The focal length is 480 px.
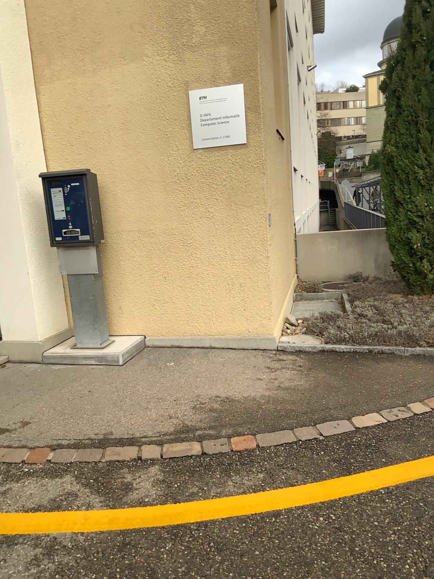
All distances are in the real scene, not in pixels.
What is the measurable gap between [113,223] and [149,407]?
2.01 metres

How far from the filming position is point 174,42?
434cm

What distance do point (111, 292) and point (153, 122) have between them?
1.71 meters

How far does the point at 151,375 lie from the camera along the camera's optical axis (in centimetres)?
417

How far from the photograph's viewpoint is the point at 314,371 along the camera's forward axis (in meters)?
4.10

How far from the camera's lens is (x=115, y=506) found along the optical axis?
2426 millimetres

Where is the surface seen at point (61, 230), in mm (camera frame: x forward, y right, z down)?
(4418, -1425, -482)

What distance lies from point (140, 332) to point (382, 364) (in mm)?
2337

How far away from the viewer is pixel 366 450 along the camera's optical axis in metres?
2.88

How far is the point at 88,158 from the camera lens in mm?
4703

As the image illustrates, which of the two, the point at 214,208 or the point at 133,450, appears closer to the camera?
the point at 133,450

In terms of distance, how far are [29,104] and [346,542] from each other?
437 cm

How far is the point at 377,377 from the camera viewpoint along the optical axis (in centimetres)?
387

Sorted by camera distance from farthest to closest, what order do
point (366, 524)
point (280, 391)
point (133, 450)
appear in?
1. point (280, 391)
2. point (133, 450)
3. point (366, 524)

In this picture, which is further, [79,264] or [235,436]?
[79,264]

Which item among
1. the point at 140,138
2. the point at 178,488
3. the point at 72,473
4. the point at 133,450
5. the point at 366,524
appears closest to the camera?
the point at 366,524

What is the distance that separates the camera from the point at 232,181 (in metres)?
4.46

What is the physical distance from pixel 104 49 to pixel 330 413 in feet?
12.3

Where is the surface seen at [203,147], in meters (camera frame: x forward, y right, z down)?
(4.43, -0.12, -1.26)

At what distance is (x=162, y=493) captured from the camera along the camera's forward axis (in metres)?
2.53

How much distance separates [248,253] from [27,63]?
2.74 metres

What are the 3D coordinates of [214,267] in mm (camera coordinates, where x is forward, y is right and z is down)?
(4629, -12, -156)
